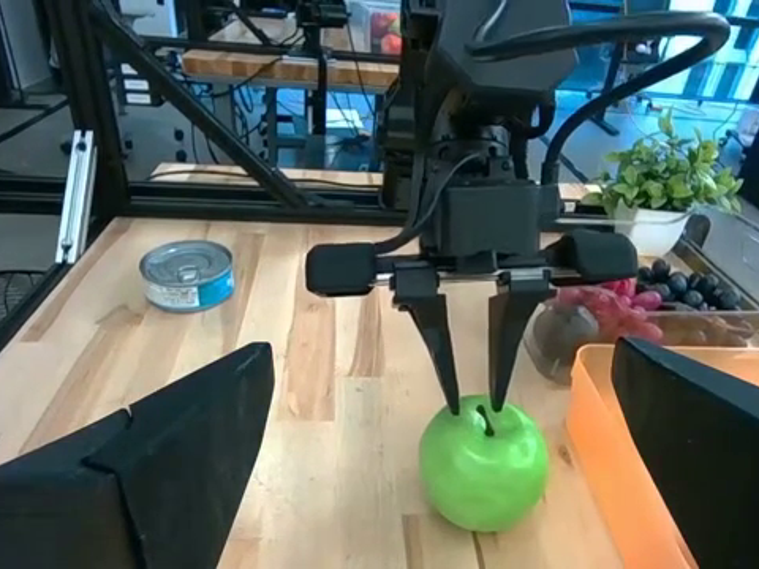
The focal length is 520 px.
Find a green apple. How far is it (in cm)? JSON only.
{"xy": [484, 459], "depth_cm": 29.2}
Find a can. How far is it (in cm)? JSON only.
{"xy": [185, 267], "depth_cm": 49.3}
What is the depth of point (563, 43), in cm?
20.5
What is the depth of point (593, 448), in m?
0.35
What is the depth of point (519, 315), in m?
0.29
